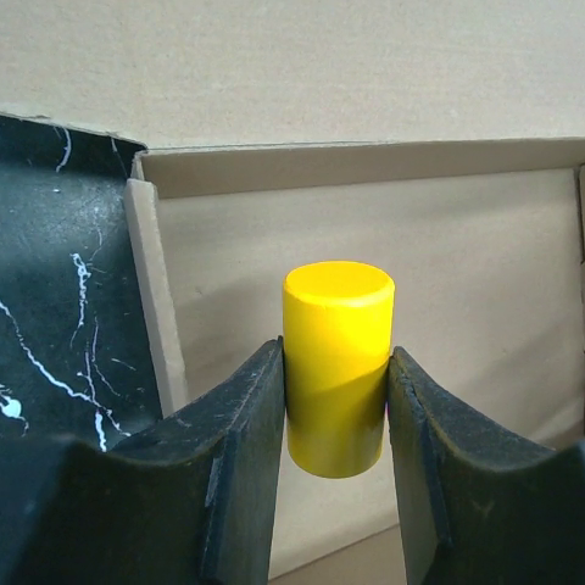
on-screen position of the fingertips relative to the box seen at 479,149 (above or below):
Below.
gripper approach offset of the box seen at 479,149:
9.2cm.
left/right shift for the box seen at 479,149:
Right by 5.8cm.
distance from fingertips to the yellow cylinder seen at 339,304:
3.6cm.
